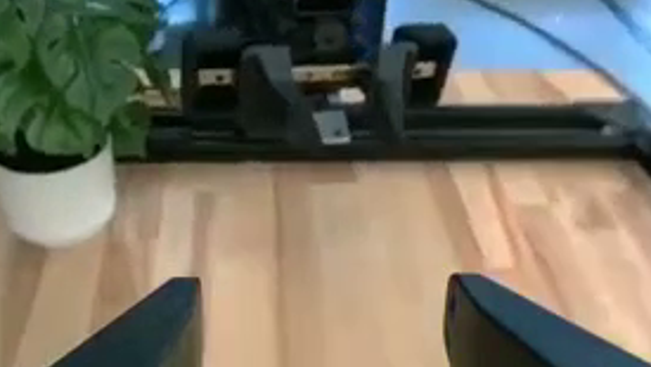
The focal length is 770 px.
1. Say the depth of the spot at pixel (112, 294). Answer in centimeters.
57.6
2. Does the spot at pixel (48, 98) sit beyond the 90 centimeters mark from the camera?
nope
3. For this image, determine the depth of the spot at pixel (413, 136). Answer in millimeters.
755
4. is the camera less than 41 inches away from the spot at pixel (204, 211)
yep
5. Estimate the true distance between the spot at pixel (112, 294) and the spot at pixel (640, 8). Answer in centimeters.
325.9
